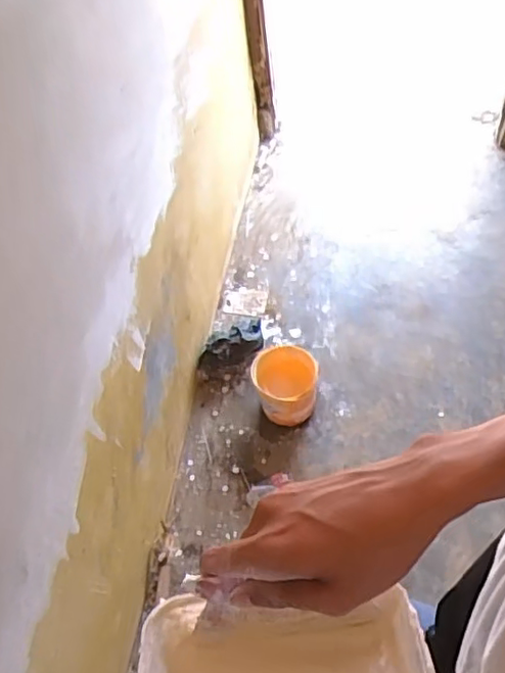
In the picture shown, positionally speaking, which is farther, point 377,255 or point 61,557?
point 377,255

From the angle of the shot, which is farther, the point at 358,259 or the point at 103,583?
the point at 358,259

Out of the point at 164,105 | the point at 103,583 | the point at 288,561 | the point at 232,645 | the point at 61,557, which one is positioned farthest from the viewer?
the point at 164,105

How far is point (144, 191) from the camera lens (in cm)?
120.6

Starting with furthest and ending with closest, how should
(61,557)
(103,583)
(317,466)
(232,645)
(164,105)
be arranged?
(317,466) > (164,105) > (103,583) > (61,557) > (232,645)

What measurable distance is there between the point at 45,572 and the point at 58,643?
0.142 m

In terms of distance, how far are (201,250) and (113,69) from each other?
23.00 inches

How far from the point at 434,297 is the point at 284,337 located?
0.447 m

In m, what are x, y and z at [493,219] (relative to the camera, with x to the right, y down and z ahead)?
(0.707, -0.343, 1.837)

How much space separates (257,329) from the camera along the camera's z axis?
1.664 m

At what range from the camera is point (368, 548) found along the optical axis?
31.9 centimetres

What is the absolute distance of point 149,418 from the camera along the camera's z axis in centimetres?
128.7

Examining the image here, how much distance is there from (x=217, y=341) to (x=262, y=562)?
1286mm

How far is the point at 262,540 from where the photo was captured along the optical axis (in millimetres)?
328

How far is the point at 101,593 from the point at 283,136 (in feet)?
4.910

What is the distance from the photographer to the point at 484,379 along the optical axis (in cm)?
165.6

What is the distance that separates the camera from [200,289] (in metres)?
1.600

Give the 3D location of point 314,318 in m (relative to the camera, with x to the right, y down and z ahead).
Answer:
(0.170, -0.049, 1.715)

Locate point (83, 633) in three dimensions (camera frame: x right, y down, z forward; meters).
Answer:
(-0.297, 0.523, 1.086)

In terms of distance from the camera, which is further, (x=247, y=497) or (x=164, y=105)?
(x=247, y=497)

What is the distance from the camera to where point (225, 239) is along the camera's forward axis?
1765mm

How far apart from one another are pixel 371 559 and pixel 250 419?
128.6 cm

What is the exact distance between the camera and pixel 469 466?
0.323 meters
